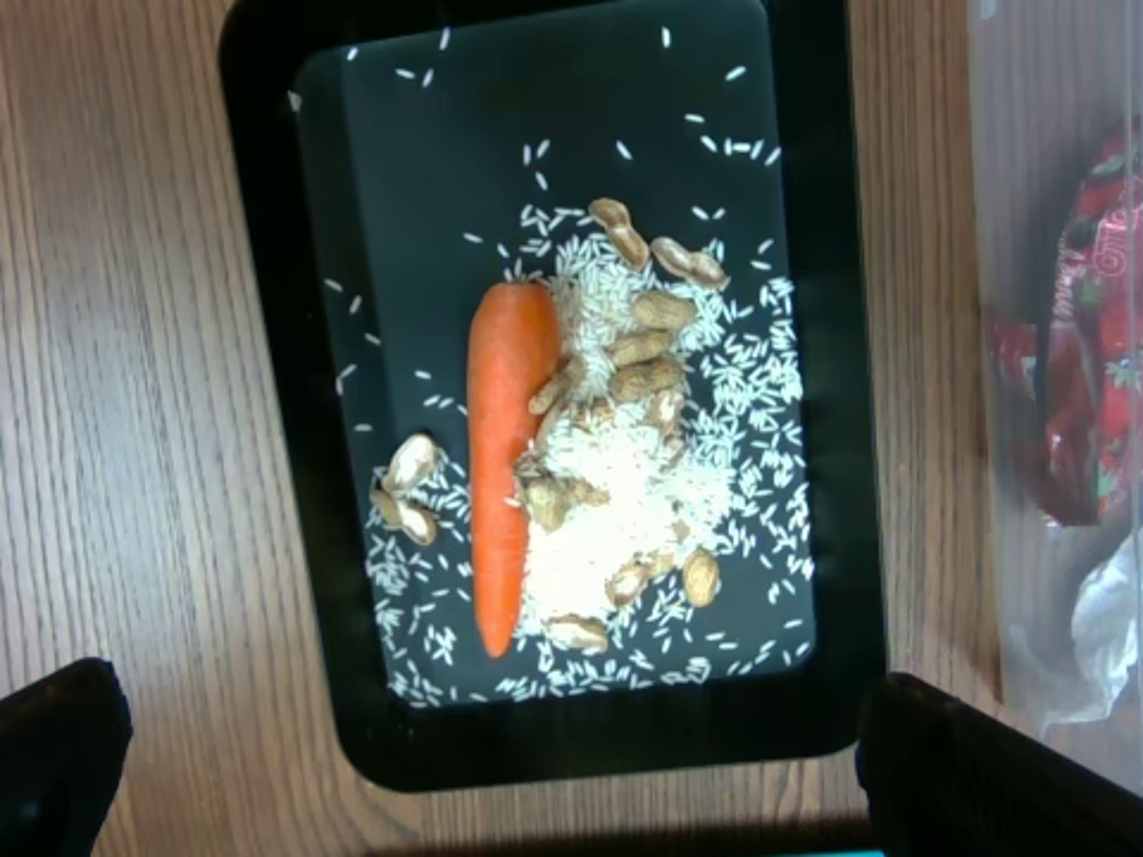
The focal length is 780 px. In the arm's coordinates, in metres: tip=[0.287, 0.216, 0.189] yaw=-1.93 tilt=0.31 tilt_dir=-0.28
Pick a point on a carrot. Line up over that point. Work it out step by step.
Carrot: pixel (517, 334)
Where the gripper would land: (507, 460)
Gap right in the picture ≈ 0.003 m
Gap up in the picture ≈ 0.042 m
Picture right, in the arm's axes = (cos(yaw), sin(yaw)) = (cos(-1.93), sin(-1.93)) = (-0.352, -0.936)
Picture up, in the arm's axes = (-sin(yaw), cos(yaw)) = (0.936, -0.352)
Move = gap right × picture right + gap up × picture up = 0.003 × (-0.352, -0.936) + 0.042 × (0.936, -0.352) = (0.038, -0.018) m
Goal = tip + move = (0.287, 0.216) + (0.038, -0.018) = (0.325, 0.198) m
Length of the move = √(0.038² + (-0.018)²) = 0.042 m
Already lined up (within 0.02 m)? 0.042 ≥ 0.02, so no
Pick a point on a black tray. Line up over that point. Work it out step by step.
Black tray: pixel (782, 715)
Where the gripper would land: (507, 460)
Gap right in the picture ≈ 0.106 m
Gap up in the picture ≈ -0.102 m
Picture right, in the arm's axes = (cos(yaw), sin(yaw)) = (cos(-1.93), sin(-1.93)) = (-0.352, -0.936)
Picture up, in the arm's axes = (-sin(yaw), cos(yaw)) = (0.936, -0.352)
Move = gap right × picture right + gap up × picture up = 0.106 × (-0.352, -0.936) + (-0.102) × (0.936, -0.352) = (-0.133, -0.063) m
Goal = tip + move = (0.287, 0.216) + (-0.133, -0.063) = (0.154, 0.153) m
Length of the move = √((-0.133)² + (-0.063)²) = 0.147 m
Already lined up (within 0.02 m)? 0.147 ≥ 0.02, so no
